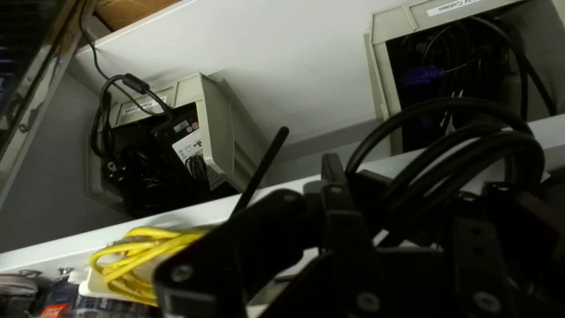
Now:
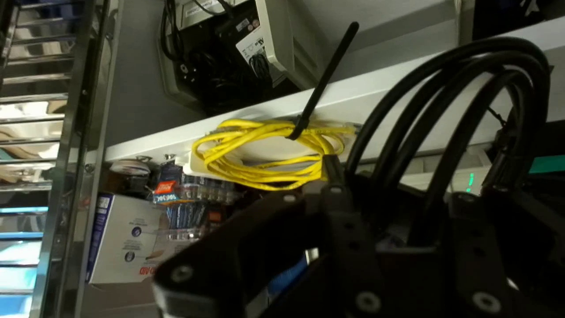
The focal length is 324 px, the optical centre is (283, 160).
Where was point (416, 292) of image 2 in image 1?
on the gripper
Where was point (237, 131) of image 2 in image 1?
[146, 243]
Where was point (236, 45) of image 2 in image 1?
[173, 145]
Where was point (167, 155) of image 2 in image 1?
[63, 269]
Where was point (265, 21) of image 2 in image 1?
[204, 123]
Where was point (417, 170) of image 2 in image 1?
hidden
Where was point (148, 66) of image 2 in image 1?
[70, 162]
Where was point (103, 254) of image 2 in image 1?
out of view
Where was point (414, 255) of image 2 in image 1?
on the gripper
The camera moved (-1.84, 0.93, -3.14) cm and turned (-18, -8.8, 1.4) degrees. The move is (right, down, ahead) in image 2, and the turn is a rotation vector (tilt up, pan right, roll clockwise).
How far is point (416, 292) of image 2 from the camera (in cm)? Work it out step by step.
In image 1: it moves with the camera, so can't triangulate
Estimated depth ≈ 8.0 cm
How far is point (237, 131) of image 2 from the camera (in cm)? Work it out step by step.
In image 1: (146, 243)
Lens distortion: small
With the camera's turn undone = (146, 243) rotated by (18, 8.8, -1.4) degrees = (206, 140)
Disparity in x = 206 − 237 = -31 px
Pixels from centre = 206 − 283 = -77 px
Depth = (focal length × move right − pixels from centre × move ahead) ÷ disparity = (324 × (-1.84) − (-77) × (-3.14)) ÷ (-31) = (-596.16 − 241.78) ÷ (-31) = -837.94 ÷ (-31) = 27.0 cm
